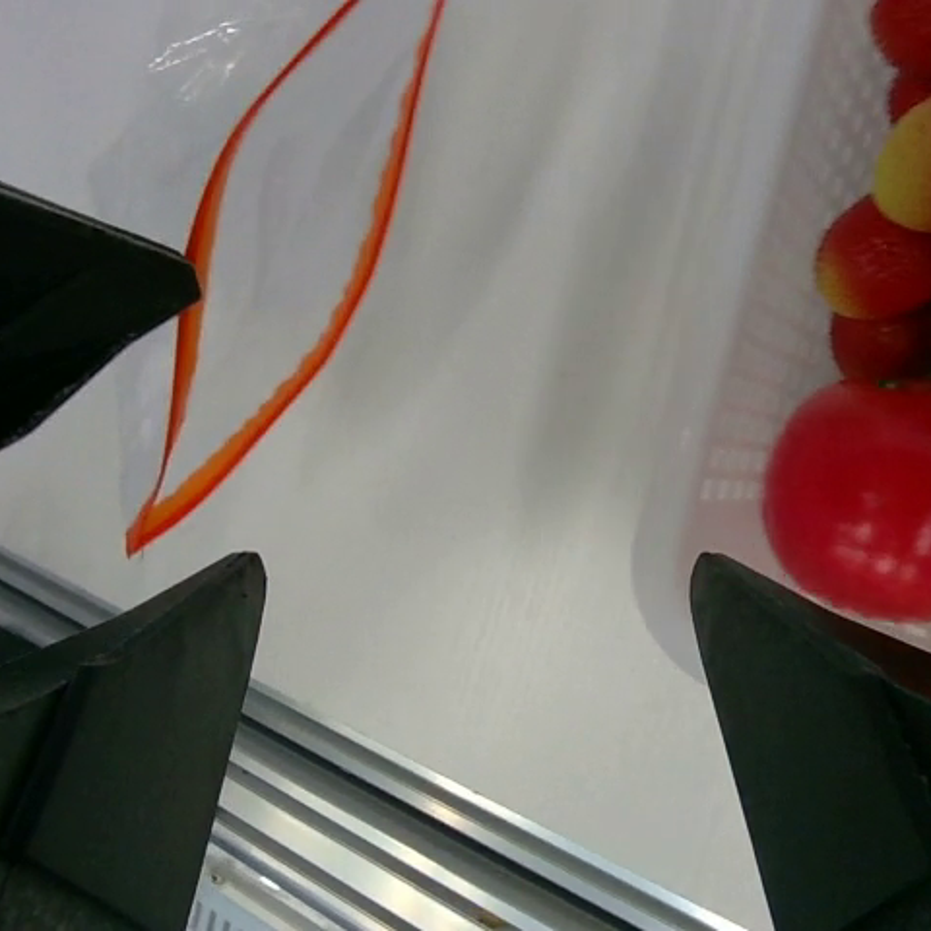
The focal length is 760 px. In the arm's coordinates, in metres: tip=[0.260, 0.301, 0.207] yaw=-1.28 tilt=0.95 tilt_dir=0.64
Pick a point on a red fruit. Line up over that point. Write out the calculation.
Red fruit: pixel (883, 485)
Where the gripper would land: (676, 519)
Gap right in the picture ≈ 0.075 m
Gap up in the picture ≈ 0.015 m
Picture right, in the arm's axes = (cos(yaw), sin(yaw)) = (cos(-1.28), sin(-1.28)) = (0.287, -0.958)
Picture up, in the arm's axes = (-sin(yaw), cos(yaw)) = (0.958, 0.287)
Move = gap right × picture right + gap up × picture up = 0.075 × (0.287, -0.958) + 0.015 × (0.958, 0.287) = (0.036, -0.068) m
Goal = tip + move = (0.260, 0.301) + (0.036, -0.068) = (0.296, 0.233) m
Length of the move = √(0.036² + (-0.068)²) = 0.077 m
Lined up before the move (within 0.02 m)? 0.077 ≥ 0.02, so no
